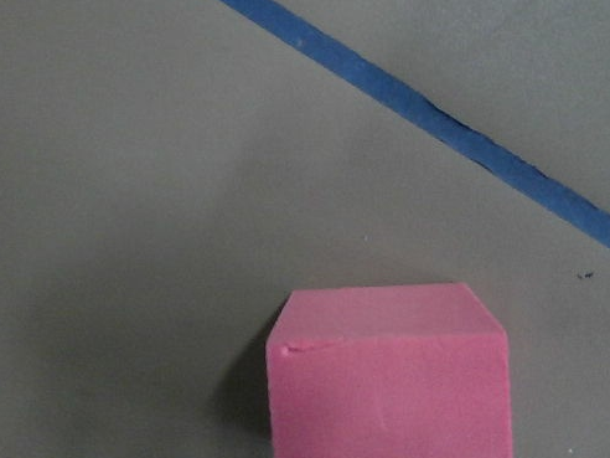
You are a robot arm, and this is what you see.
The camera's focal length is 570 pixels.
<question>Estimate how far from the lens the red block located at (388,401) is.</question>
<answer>~148 mm</answer>
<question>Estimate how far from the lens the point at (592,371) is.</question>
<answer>~203 mm</answer>
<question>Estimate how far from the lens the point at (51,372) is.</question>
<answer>~221 mm</answer>
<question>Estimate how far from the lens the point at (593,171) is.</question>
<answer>~194 mm</answer>
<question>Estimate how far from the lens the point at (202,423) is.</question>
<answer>~218 mm</answer>
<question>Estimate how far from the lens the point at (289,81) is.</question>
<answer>~200 mm</answer>
